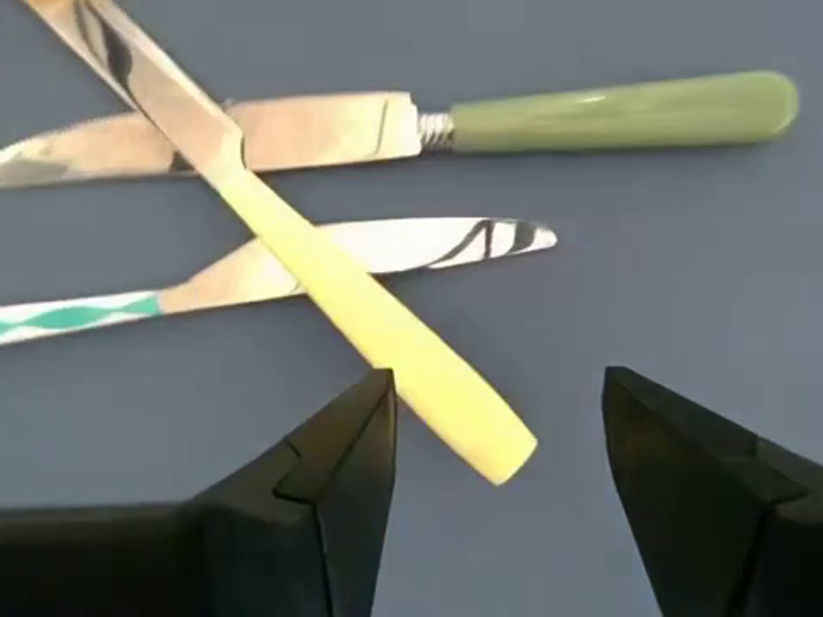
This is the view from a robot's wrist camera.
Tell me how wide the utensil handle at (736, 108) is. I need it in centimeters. Roughly 1.8 cm
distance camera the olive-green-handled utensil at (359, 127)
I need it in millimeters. Roughly 159 mm
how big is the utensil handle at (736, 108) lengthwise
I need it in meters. Roughly 0.100 m
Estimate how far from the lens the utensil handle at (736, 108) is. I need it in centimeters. Roughly 16.5 cm
